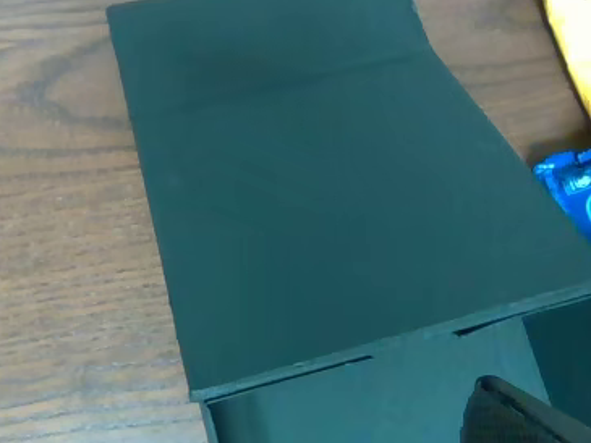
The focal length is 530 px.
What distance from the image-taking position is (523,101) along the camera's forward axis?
36.5cm

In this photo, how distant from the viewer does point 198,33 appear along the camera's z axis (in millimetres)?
333

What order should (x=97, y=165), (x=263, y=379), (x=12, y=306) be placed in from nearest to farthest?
(x=263, y=379) < (x=12, y=306) < (x=97, y=165)

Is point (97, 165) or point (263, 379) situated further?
point (97, 165)

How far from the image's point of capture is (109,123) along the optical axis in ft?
1.028

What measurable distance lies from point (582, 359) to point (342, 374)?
12.0 centimetres

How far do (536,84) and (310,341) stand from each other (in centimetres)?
24.8

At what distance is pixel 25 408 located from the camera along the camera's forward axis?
0.901 feet

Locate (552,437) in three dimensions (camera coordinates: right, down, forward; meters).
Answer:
(0.035, 0.030, 0.077)

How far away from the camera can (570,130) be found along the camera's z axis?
1.203 ft

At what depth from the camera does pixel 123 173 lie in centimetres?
30.9

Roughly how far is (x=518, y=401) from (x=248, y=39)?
0.974 feet

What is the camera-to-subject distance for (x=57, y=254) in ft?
0.962

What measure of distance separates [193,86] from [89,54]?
70mm

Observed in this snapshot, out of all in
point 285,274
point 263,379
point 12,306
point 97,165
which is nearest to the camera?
point 263,379

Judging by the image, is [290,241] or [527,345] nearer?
[290,241]

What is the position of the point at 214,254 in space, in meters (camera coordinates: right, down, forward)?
(-0.041, 0.016, 0.259)

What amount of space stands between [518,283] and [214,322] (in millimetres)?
140

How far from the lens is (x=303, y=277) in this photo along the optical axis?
0.830 feet

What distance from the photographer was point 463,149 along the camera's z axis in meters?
0.304

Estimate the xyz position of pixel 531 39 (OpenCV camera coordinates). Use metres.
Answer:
(0.156, -0.122, 0.375)

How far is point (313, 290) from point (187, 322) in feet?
0.198
